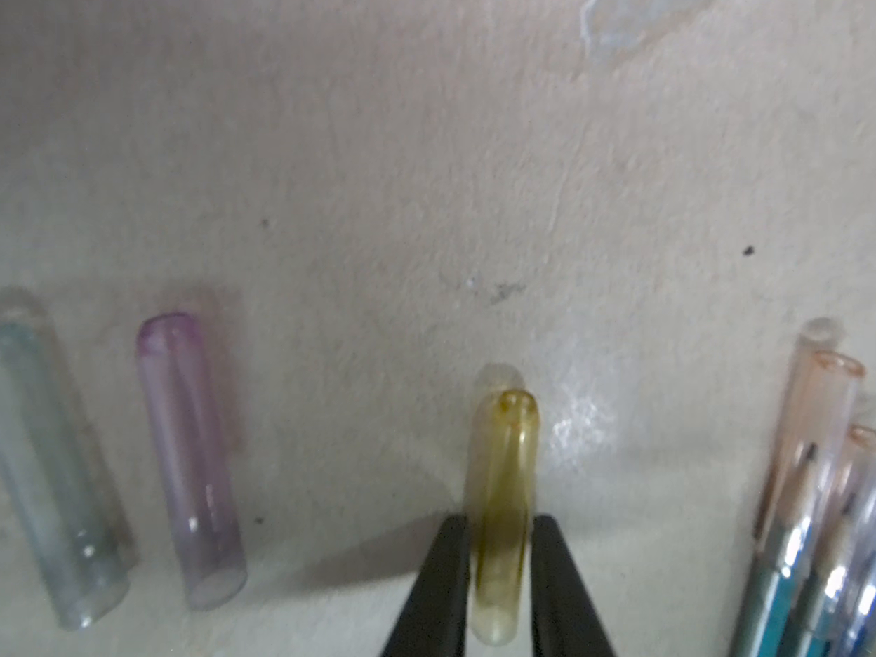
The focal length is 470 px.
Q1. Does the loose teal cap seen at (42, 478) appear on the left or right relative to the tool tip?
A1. left

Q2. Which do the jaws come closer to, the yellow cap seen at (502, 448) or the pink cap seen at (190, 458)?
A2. the yellow cap

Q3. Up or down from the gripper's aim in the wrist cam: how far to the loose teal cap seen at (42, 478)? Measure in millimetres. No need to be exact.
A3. 24mm up

